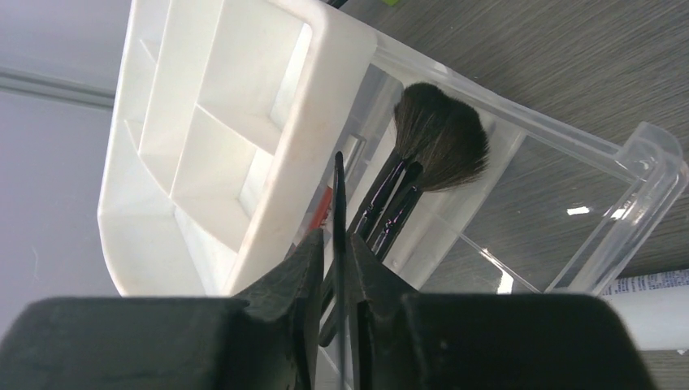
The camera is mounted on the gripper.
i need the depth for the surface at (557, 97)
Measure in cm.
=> 27.9 cm
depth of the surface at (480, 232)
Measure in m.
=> 0.321 m
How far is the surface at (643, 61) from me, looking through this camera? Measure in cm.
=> 24.0 cm
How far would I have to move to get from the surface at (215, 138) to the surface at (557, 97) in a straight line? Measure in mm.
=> 262 mm
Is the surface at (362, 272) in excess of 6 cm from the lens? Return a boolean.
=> true
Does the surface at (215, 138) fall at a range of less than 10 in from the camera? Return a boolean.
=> true
